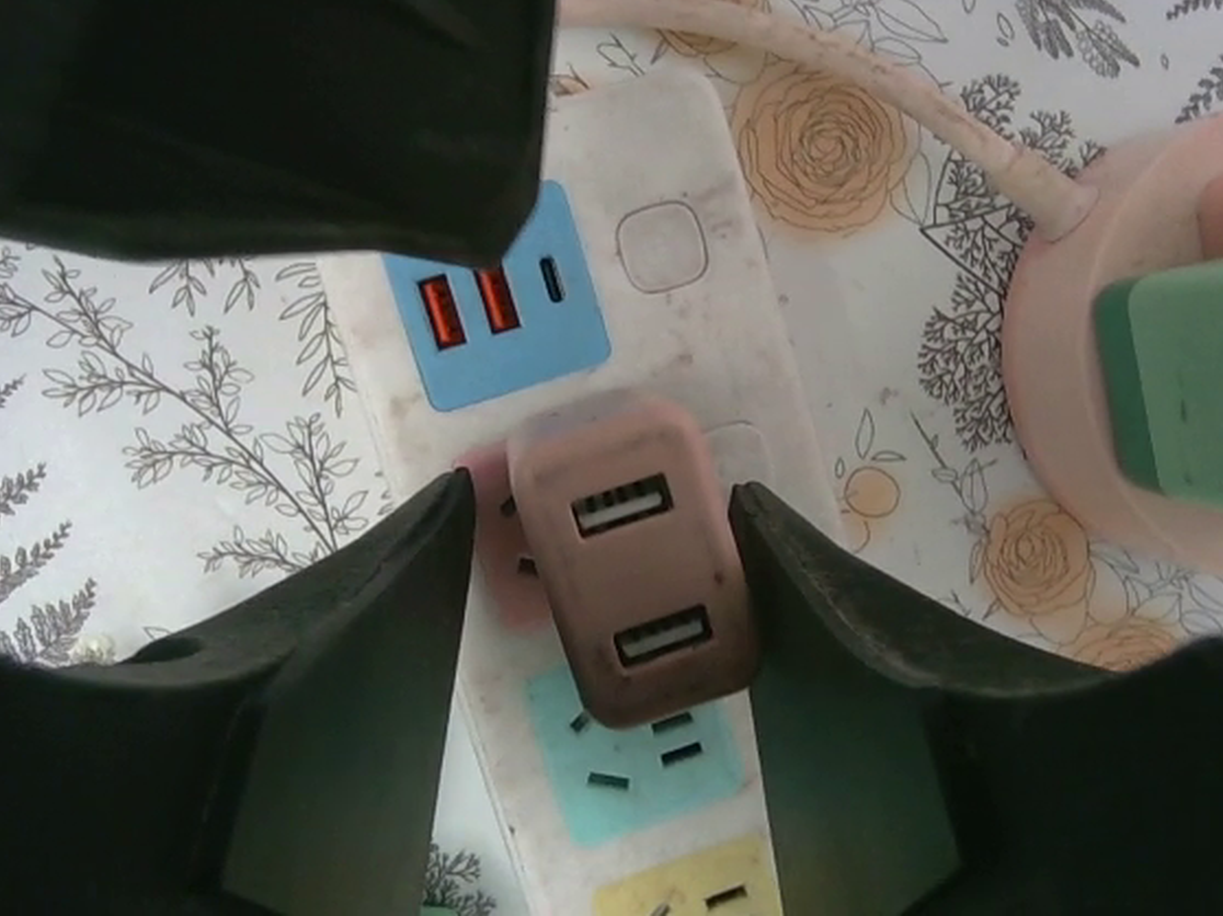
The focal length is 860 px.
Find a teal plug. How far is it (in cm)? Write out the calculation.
Location: (1202, 345)
Opposite edges: (1199, 266), (1199, 502)
Size in pixels = 502 − 266 = 236 px
Physical size ≈ 4.0 cm
Distance = focal length × physical size ÷ size in pixels = 860 × 4.0 ÷ 236 = 14.6 cm
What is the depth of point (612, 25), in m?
0.182
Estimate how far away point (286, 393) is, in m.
0.179
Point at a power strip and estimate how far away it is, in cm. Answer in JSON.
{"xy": [632, 281], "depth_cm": 15.5}
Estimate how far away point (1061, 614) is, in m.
0.198
